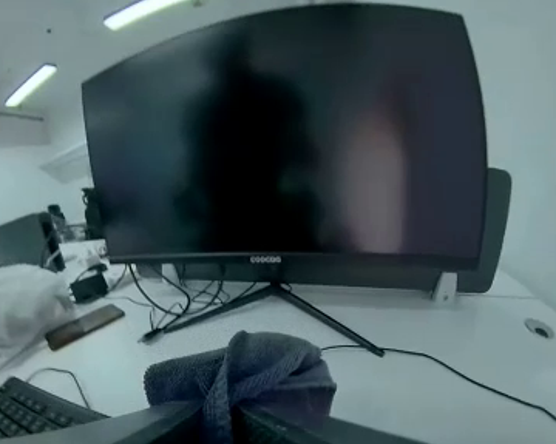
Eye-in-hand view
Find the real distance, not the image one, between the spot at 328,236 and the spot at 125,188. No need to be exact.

33cm

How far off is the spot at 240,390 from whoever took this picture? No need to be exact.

8cm

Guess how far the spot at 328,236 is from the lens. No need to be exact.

32cm

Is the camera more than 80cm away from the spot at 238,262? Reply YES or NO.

NO

